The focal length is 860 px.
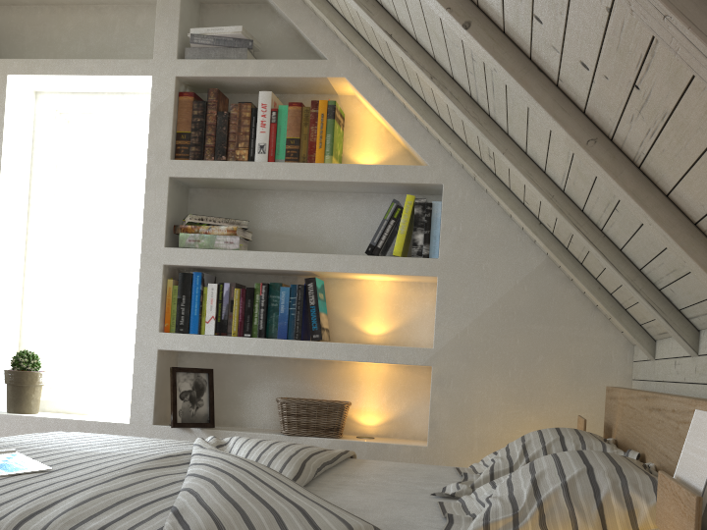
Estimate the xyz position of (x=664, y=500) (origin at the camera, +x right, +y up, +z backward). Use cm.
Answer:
(41, -31, -111)

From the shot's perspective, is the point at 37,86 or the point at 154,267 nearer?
the point at 154,267

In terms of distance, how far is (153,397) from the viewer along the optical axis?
127 inches

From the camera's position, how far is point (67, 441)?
2429mm

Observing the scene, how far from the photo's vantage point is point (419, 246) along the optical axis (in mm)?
3146

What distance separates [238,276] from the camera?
3441 mm

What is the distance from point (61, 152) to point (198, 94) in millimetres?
672

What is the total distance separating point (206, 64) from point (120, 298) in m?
1.05

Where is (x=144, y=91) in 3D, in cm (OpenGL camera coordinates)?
(-84, 69, -359)

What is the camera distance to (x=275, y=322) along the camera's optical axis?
3230 millimetres

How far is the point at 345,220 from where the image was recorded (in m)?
3.39

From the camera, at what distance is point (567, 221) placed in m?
1.96

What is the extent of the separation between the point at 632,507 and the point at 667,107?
581 mm

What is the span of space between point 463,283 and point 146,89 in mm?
1520

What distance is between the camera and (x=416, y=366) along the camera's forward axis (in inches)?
129

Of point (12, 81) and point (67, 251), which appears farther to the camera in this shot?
point (67, 251)

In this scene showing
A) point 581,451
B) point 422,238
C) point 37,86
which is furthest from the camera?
point 37,86

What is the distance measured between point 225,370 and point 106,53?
1.39 meters

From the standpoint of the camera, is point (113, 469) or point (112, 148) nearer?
point (113, 469)

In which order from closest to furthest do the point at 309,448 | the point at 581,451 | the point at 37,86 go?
the point at 581,451 < the point at 309,448 < the point at 37,86

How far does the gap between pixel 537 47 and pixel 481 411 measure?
1874 mm

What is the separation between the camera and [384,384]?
3278 mm

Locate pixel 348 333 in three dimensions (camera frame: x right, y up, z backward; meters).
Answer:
(-0.02, -0.26, -3.33)
